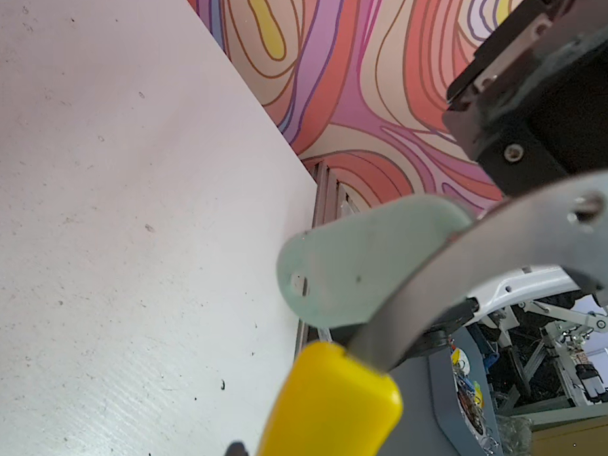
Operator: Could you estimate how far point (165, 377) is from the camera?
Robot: ~0.284 m
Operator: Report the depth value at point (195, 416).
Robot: ~0.293 m
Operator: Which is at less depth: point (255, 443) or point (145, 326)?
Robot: point (145, 326)
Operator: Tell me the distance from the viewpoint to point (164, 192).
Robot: ~0.355 m
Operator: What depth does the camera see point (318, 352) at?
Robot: ~0.063 m
